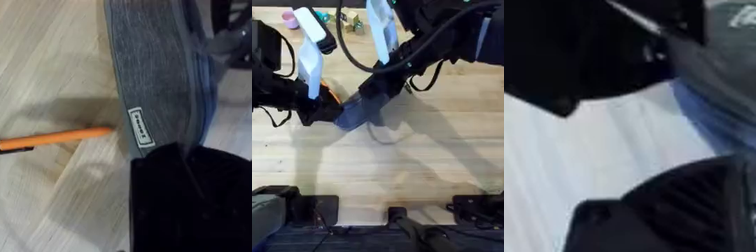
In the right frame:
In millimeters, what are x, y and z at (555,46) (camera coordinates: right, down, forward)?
(-24, -27, 215)

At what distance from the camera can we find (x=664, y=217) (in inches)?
5.91

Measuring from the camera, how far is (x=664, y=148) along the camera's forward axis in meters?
0.347

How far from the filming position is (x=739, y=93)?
0.769 feet

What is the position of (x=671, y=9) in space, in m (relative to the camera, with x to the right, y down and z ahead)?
(0.016, -0.044, 0.231)

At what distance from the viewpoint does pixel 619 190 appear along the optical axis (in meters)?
0.360

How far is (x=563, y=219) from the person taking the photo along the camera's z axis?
37.8 cm

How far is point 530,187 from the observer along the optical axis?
390mm

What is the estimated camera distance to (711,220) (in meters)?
0.148

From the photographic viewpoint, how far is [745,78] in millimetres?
241

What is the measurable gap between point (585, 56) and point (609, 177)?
5.91 inches

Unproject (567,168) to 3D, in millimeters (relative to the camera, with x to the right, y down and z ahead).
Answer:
(-36, 25, 377)

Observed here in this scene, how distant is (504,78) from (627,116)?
0.152 metres

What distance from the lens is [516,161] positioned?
0.395 metres
